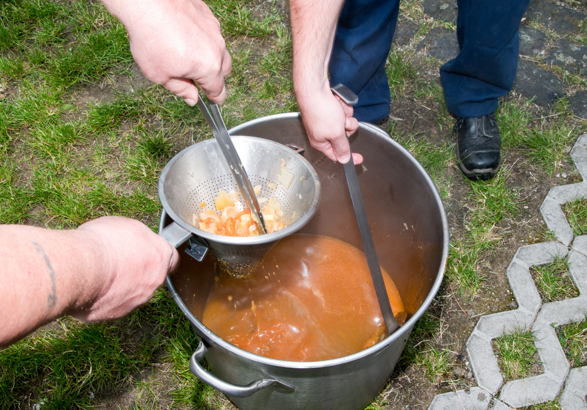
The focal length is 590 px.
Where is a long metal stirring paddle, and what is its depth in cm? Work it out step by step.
Position in the image: (364, 223)
Opposite edges: (338, 84), (389, 332)
Apparent size = sqrt((389 - 338)**2 + (332 - 84)**2) = 253 px
Actual size ~ 45.3 cm
Distance = focal length * actual size / apparent size = 590 * 45.3 / 253 = 105.6 cm
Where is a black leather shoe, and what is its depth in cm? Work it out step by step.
Position in the image: (478, 146)
Opposite edges: (476, 117), (480, 179)
Apparent size = sqrt((480 - 476)**2 + (179 - 117)**2) = 62 px
Actual size ~ 15.0 cm
Distance = focal length * actual size / apparent size = 590 * 15.0 / 62 = 142.7 cm
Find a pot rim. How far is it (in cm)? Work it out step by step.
Position in the image: (361, 352)
Opposite edges: (229, 350), (438, 197)
Apparent size = sqrt((438 - 229)**2 + (350 - 197)**2) = 259 px
Actual size ~ 38.0 cm
Distance = focal length * actual size / apparent size = 590 * 38.0 / 259 = 86.6 cm
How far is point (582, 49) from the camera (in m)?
1.660
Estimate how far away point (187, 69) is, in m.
0.864
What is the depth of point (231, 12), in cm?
176.3
